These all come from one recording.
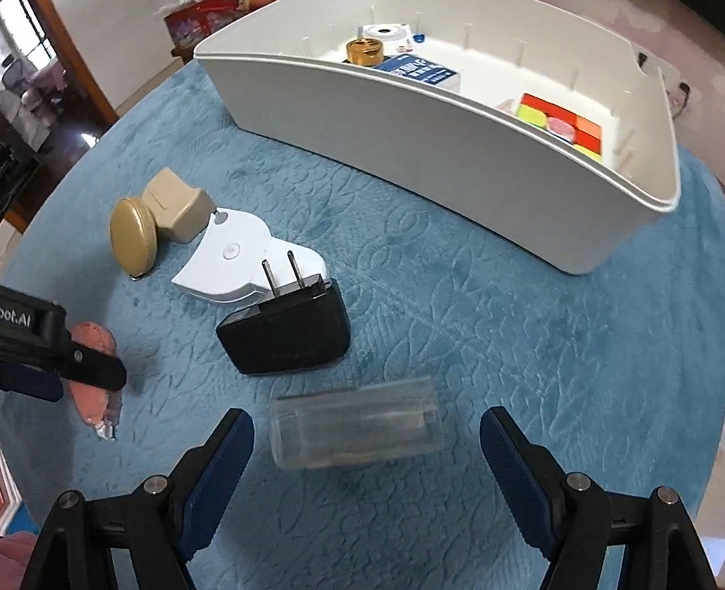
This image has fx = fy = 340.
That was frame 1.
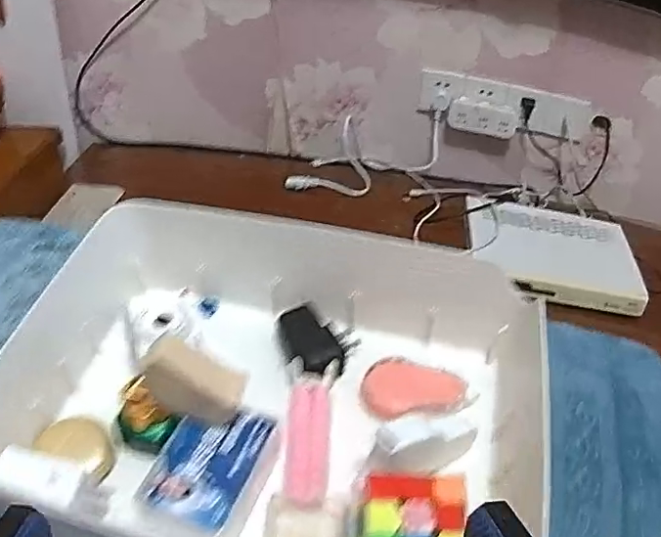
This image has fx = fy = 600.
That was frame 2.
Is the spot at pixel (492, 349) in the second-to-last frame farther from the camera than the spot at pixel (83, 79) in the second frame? No
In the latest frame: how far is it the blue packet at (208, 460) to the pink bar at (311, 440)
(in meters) 0.067 m
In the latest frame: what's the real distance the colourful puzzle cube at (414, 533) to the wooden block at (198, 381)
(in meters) 0.140 m
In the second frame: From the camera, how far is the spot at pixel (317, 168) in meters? 1.210 m
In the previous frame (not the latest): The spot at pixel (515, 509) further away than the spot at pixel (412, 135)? No
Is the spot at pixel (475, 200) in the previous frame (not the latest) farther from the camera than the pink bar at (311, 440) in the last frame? No
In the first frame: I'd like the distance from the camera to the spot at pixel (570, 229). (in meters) 0.144 m
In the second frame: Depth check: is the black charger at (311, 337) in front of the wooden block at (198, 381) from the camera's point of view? No
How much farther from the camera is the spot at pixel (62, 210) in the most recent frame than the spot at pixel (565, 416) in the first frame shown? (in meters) 0.933 m
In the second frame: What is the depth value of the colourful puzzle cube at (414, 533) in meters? 0.276 m
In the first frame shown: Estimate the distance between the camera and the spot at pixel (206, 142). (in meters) 0.241 m
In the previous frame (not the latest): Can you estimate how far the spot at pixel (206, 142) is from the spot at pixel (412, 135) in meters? 0.179 m
